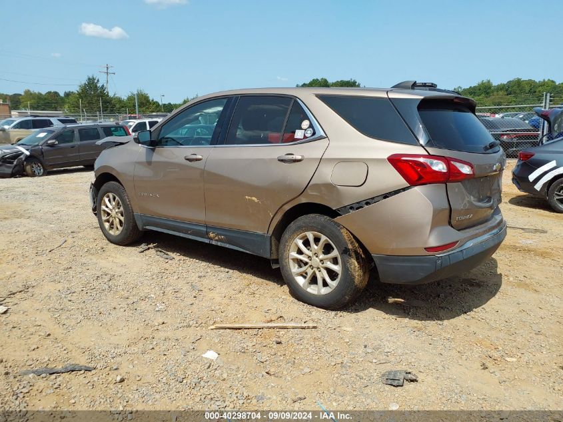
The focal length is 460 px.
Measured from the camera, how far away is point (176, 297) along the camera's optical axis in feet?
13.7

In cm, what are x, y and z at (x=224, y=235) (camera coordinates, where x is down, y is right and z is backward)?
(24, -55, -450)

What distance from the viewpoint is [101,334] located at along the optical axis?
348 centimetres

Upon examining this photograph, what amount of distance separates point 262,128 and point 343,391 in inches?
95.4

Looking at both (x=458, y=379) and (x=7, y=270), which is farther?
(x=7, y=270)

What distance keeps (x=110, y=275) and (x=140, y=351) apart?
1.65 meters

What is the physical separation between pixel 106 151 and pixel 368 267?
3.77 m

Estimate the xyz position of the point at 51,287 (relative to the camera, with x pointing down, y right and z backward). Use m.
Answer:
(0.71, -2.16, -4.36)

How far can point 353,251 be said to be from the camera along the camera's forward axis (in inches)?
143

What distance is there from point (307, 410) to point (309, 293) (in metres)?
1.36

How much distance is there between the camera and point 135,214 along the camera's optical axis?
541 cm

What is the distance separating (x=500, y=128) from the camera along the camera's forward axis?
14.6 meters

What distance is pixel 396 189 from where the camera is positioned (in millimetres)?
3383

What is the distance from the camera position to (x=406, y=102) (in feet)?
11.8

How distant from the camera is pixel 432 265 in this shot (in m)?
3.38

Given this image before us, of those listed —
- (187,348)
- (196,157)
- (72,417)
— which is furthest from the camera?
(196,157)

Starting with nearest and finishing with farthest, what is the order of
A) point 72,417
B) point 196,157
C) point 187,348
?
point 72,417
point 187,348
point 196,157

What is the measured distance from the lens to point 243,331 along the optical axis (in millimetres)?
3574

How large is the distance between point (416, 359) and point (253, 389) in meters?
1.15

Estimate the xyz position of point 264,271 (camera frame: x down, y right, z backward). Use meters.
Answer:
(0.64, -0.18, -4.92)

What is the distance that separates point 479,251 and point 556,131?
647cm

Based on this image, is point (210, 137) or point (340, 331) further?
point (210, 137)

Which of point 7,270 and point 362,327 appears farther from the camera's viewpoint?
point 7,270
